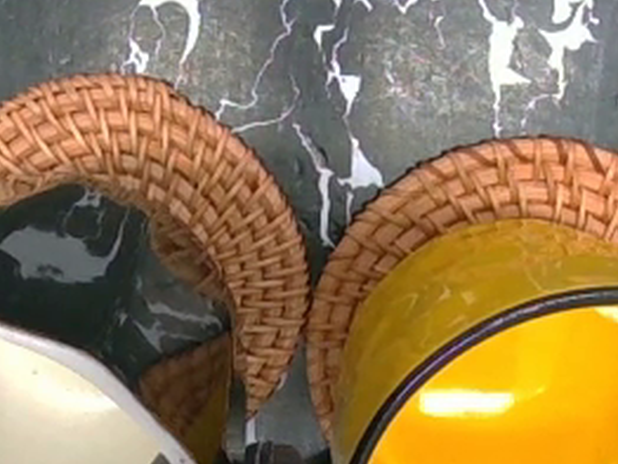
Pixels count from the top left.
Q: What depth does the camera see the point at (442, 76) at? I need it in mm.
A: about 227 mm
Q: What's the range from the camera to the point at (362, 232)? I need it in mm.
A: about 228 mm
Q: Of the point at (534, 48) and the point at (36, 227), which lies nearer to the camera?
A: the point at (36, 227)
Q: How far does the camera sit from the point at (251, 224)? I need it in mm.
A: about 228 mm
Q: Guess how far the point at (605, 429) is from the lens. I need it in mm.
A: about 229 mm
